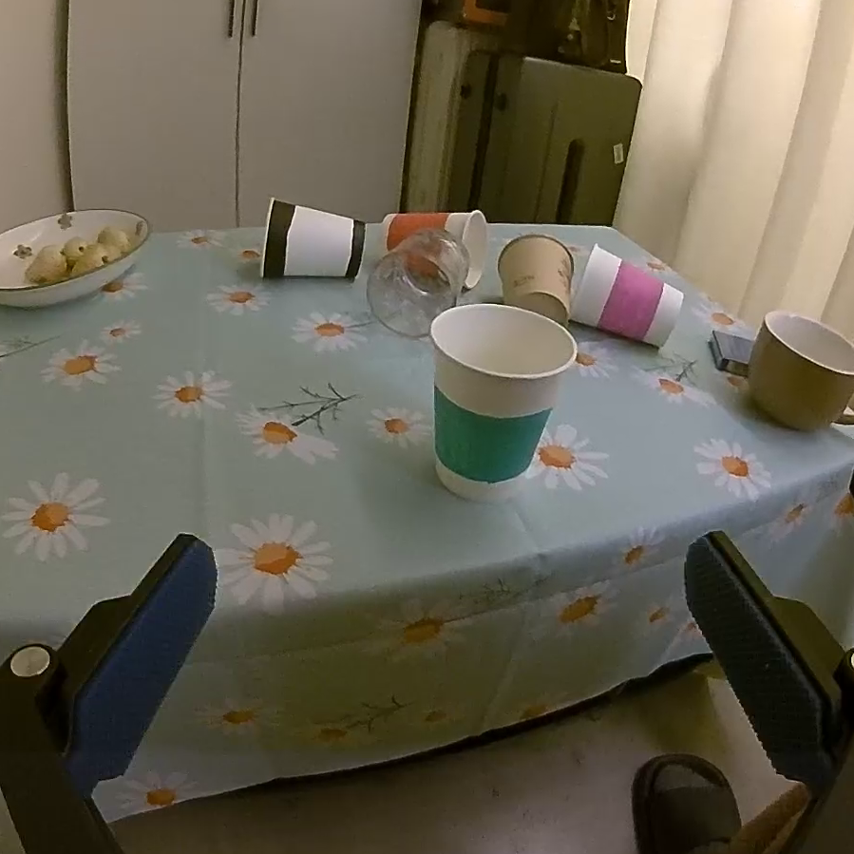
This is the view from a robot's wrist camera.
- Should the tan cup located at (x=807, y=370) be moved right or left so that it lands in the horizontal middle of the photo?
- left
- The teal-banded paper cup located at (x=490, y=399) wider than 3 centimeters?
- yes
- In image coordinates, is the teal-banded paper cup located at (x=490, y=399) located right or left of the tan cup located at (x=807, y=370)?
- left
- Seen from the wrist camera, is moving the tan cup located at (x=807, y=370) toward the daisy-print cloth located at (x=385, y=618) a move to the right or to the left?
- left
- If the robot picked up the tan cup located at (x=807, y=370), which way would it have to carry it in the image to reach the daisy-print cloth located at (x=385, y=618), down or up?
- down
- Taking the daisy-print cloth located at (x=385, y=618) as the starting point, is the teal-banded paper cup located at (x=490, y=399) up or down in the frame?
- up
